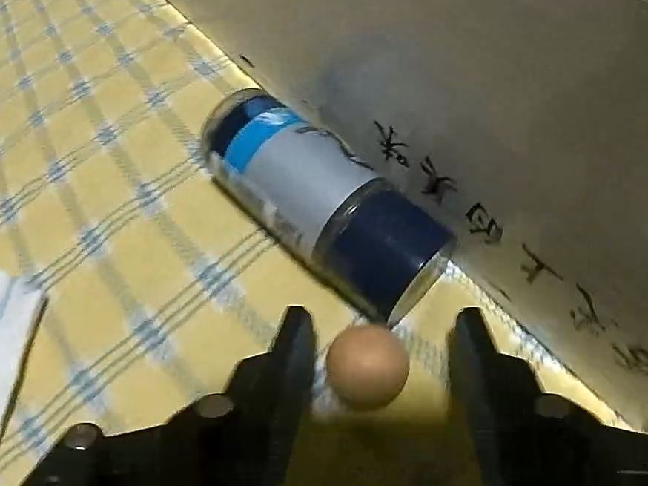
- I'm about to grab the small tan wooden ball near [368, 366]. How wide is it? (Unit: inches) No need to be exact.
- 1 inch
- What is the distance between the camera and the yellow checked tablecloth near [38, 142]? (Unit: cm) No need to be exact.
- 17 centimeters
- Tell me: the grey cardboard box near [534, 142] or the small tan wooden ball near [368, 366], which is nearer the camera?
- the grey cardboard box
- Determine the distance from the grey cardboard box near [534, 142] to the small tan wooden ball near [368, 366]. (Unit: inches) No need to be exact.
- 3 inches
